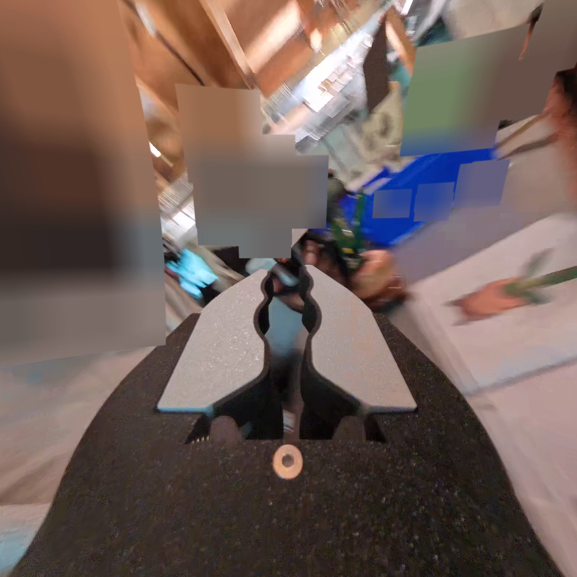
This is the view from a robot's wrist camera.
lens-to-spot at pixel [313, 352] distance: 7.8 cm
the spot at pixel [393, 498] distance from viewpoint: 4.4 cm
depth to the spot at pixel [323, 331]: 8.5 cm
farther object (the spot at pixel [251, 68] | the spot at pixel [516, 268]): the spot at pixel [251, 68]
